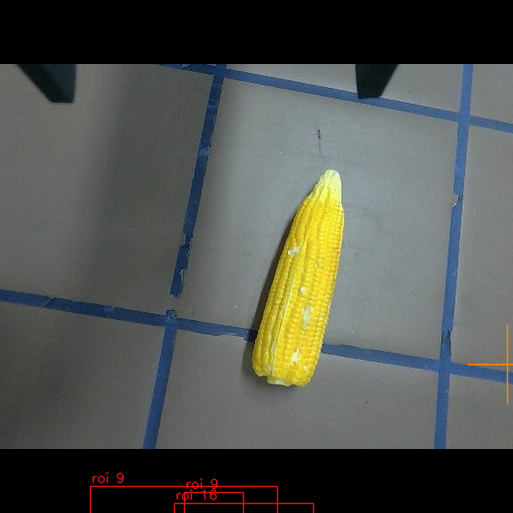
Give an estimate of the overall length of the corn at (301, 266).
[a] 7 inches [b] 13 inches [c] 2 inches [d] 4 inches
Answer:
[a] 7 inches
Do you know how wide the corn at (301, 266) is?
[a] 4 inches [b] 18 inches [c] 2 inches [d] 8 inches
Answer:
[c] 2 inches
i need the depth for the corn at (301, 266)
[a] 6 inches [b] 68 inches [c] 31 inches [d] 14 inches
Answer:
[d] 14 inches
